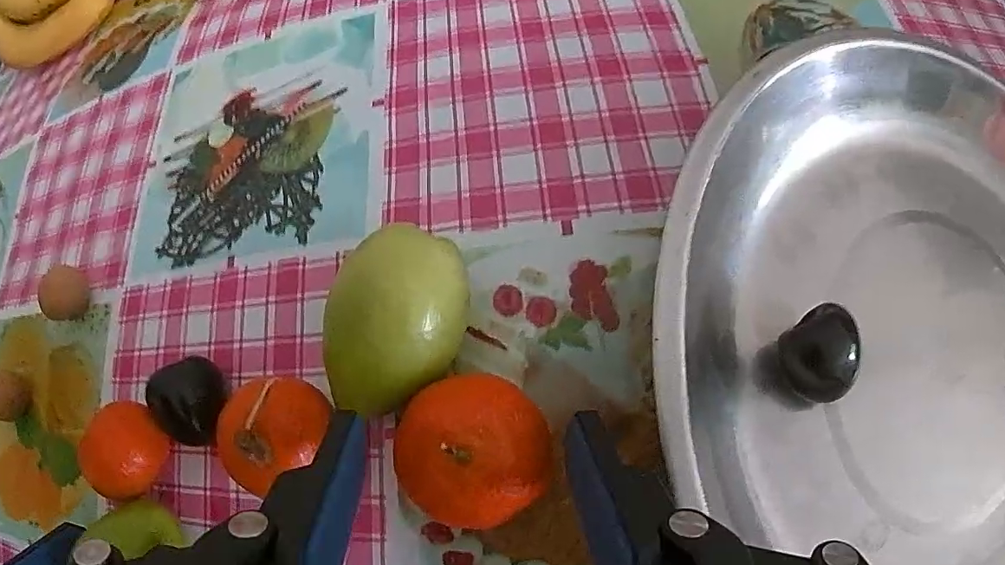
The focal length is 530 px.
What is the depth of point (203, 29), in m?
0.25
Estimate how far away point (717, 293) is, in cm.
13.7
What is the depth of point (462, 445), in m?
0.12
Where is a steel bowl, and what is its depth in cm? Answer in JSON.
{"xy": [870, 175], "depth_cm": 14.7}
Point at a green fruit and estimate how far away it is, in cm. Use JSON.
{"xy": [398, 296], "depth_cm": 13.2}
